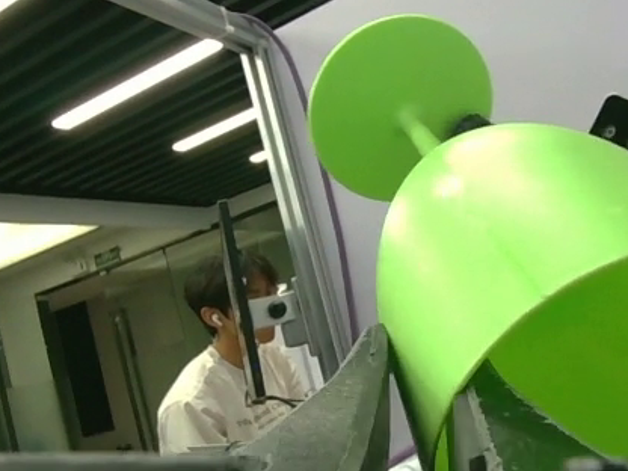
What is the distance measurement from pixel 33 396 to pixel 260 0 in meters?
3.584

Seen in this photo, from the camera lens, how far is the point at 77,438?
5151 millimetres

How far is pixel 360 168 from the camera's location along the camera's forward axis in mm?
260

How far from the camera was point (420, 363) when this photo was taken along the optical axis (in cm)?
12.2

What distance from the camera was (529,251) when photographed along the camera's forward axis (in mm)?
114

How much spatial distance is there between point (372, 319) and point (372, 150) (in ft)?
1.814

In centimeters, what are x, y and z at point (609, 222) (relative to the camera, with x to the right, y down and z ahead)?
(5.4, -0.2, 11.2)

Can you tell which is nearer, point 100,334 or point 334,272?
point 334,272

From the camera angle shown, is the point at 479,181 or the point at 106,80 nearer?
the point at 479,181

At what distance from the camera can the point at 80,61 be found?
335.5 cm

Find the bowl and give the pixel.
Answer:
(577, 293)

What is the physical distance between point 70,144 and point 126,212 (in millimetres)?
1016

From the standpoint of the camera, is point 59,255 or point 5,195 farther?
point 59,255

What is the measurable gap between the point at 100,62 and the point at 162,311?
2.223m

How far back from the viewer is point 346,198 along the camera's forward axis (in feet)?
2.660

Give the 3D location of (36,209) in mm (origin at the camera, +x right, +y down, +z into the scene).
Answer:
(-1796, -167, 4701)

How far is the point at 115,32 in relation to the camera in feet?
10.454

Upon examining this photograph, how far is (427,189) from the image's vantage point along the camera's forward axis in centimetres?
15.0
